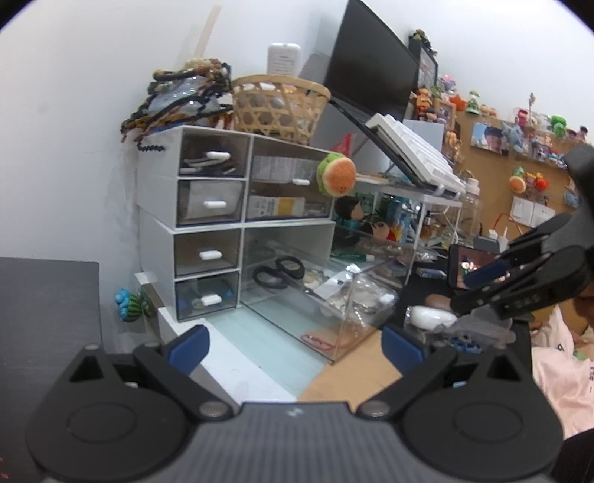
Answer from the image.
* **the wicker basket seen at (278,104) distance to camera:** 24.8 cm
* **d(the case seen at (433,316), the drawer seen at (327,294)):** 12.4 cm
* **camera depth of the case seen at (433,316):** 27.5 cm
